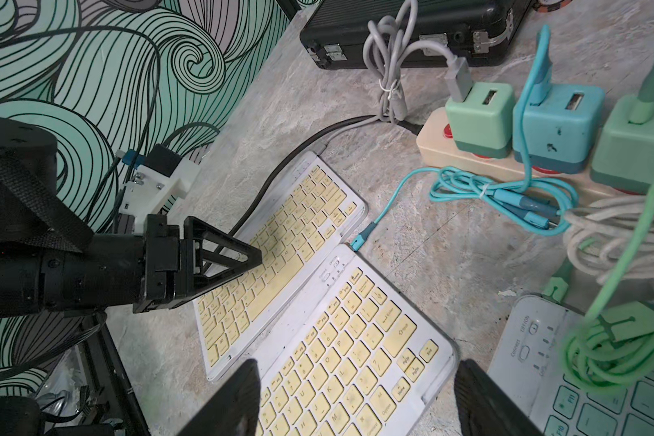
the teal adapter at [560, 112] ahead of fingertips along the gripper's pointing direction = 101 mm
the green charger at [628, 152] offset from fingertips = right 139 mm, up 53 mm, forward 78 mm
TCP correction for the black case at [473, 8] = right 108 mm, up 136 mm
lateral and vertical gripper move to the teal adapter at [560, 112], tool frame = right 115 mm, up 68 mm
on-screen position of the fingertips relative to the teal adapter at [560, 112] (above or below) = below
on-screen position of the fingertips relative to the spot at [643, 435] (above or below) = above
